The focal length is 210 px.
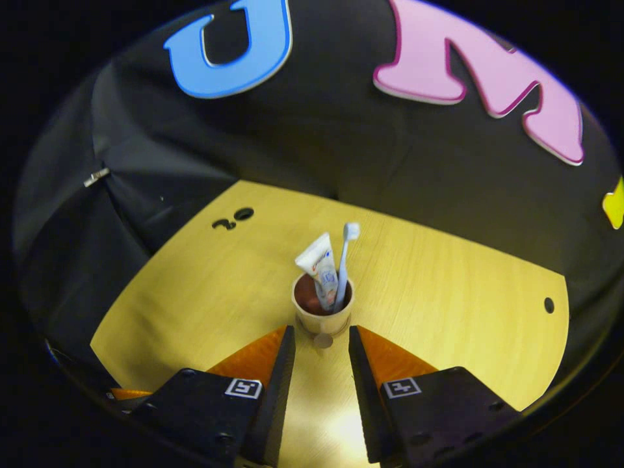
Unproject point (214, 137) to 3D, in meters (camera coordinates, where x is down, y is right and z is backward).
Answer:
(-0.263, -0.236, -0.410)

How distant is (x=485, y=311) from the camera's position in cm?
26.7

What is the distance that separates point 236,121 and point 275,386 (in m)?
0.459

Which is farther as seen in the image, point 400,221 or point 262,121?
point 400,221

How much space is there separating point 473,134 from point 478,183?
10.6 centimetres

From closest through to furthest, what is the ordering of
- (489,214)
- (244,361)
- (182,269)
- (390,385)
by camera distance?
(390,385) < (244,361) < (489,214) < (182,269)

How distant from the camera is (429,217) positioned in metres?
0.398

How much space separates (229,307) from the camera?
1.083ft

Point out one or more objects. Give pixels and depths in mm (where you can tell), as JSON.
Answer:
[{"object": "white toothpaste tube", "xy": [319, 266], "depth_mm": 217}, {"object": "toothbrush", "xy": [342, 282], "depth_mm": 245}, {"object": "cup", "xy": [319, 314]}]

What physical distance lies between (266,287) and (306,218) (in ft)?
0.687

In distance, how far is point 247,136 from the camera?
38.4 cm

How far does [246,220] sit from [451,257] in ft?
1.589

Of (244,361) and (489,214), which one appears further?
(489,214)

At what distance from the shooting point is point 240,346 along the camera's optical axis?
0.920 feet

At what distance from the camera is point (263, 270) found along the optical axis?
1.276 ft

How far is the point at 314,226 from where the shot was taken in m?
0.464

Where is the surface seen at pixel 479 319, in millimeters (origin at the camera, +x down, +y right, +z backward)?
(177, 308, -260)

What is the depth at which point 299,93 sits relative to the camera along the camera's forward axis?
0.252 metres
